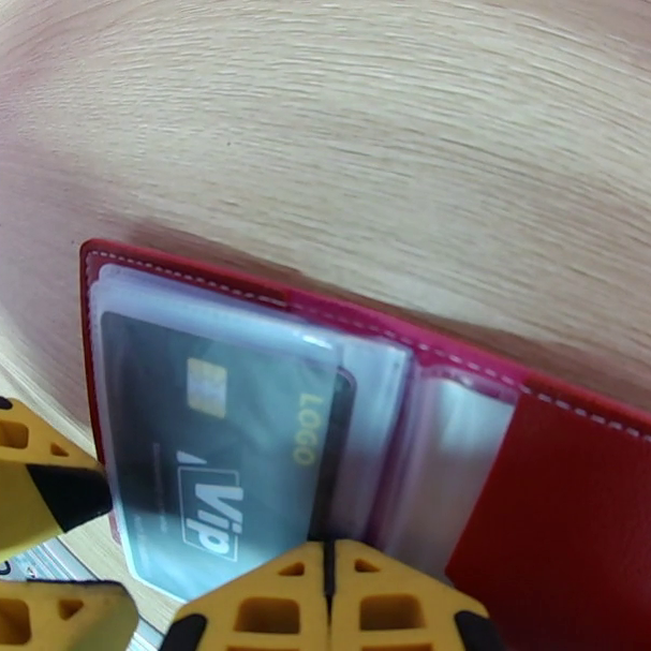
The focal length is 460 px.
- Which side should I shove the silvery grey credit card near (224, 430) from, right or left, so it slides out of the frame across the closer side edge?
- Right
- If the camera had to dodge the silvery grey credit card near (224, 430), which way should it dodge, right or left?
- Right
